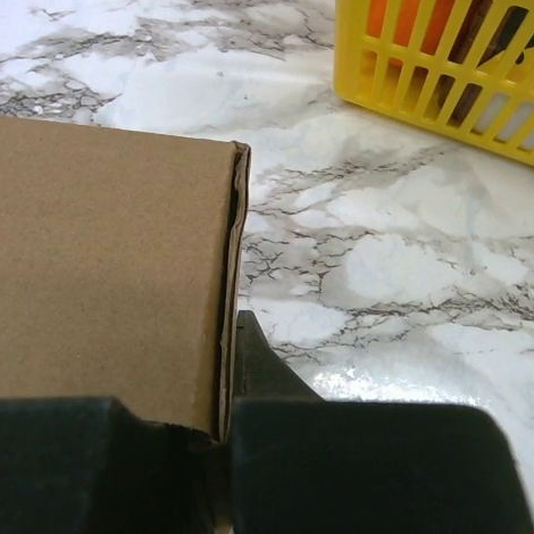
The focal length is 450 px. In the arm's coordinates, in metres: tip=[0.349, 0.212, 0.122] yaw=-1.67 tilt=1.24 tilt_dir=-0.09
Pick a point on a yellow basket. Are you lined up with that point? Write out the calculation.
Yellow basket: at (495, 68)
Going straight down, the gripper lands at: (229, 322)
Gap right in the picture ≈ 0.130 m
Gap up in the picture ≈ 0.131 m
Picture right, in the arm's axes = (cos(yaw), sin(yaw)) = (cos(-1.67), sin(-1.67)) = (-0.099, -0.995)
Picture up, in the arm's axes = (-sin(yaw), cos(yaw)) = (0.995, -0.099)
Move = gap right × picture right + gap up × picture up = 0.130 × (-0.099, -0.995) + 0.131 × (0.995, -0.099) = (0.117, -0.142) m
Target = tip + move = (0.349, 0.212) + (0.117, -0.142) = (0.466, 0.070) m
Distance to move = √(0.117² + (-0.142)²) = 0.184 m
Lined up (within 0.02 m)? 0.184 ≥ 0.02, so no
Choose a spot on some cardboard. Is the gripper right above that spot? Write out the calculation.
Cardboard: at (60, 258)
Going straight down, the gripper lands at: (229, 322)
Gap right in the picture ≈ -0.030 m
Gap up in the picture ≈ 0.000 m
Picture right, in the arm's axes = (cos(yaw), sin(yaw)) = (cos(-1.67), sin(-1.67)) = (-0.099, -0.995)
Picture up, in the arm's axes = (-sin(yaw), cos(yaw)) = (0.995, -0.099)
Move = gap right × picture right + gap up × picture up = -0.030 × (-0.099, -0.995) + 0.000 × (0.995, -0.099) = (0.003, 0.030) m
Target = tip + move = (0.349, 0.212) + (0.003, 0.030) = (0.352, 0.242) m
Distance to move = √(0.003² + 0.030²) = 0.030 m
Lined up (within 0.02 m)? 0.030 ≥ 0.02, so no
